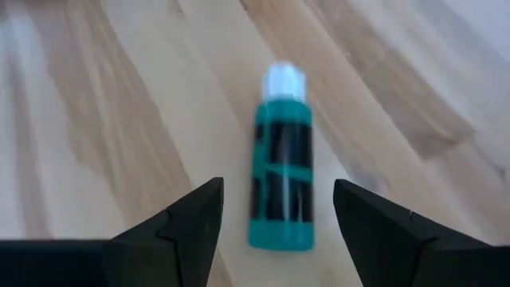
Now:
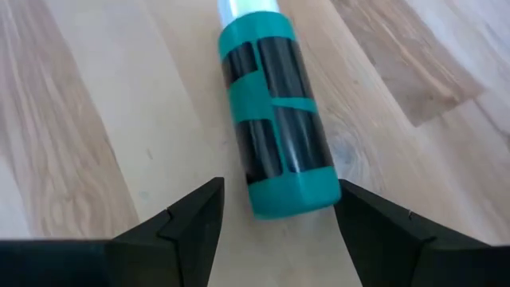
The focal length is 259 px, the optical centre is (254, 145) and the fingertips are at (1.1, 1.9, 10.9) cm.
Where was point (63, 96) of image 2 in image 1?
[142, 120]
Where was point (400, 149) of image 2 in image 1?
[412, 178]
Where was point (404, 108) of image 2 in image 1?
[414, 146]
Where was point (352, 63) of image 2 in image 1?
[371, 112]
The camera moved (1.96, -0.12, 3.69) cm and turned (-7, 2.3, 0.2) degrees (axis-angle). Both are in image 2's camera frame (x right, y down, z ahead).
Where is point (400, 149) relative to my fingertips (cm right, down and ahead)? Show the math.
Same point in image 1: (412, 178)
Lens distortion: small
Corrected for the turn = (412, 178) rotated by (7, -2.3, -0.2) degrees = (397, 145)
Parallax in y = 145 − 149 = -4 px, too small to triangulate
Depth by eye ≈ 11.6 cm
Right of the camera = (x − centre x) × depth / focal length = (400 − 254) × 11.6 / 259 = 6.5 cm
Down from the camera = (y − centre y) × depth / focal length = (149 − 145) × 11.6 / 259 = 0.2 cm
Offset = (right, down, depth) − fingertips = (6.5, 0.2, 11.6) − (1.1, 1.9, 10.9) = (5.4, -1.7, 0.7) cm
Between the fingers? no
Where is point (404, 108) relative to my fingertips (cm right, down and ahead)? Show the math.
Same point in image 1: (414, 146)
Lens distortion: small
Corrected for the turn = (414, 146) rotated by (7, -2.3, -0.2) degrees = (401, 114)
Parallax in y = 114 − 108 = 6 px, too small to triangulate
Depth by eye ≈ 12.0 cm
Right of the camera = (x − centre x) × depth / focal length = (404 − 254) × 12.0 / 259 = 6.9 cm
Down from the camera = (y − centre y) × depth / focal length = (108 − 145) × 12.0 / 259 = -1.7 cm
Offset = (right, down, depth) − fingertips = (6.9, -1.7, 12.0) − (1.1, 1.9, 10.9) = (5.8, -3.6, 1.1) cm
Between the fingers? no
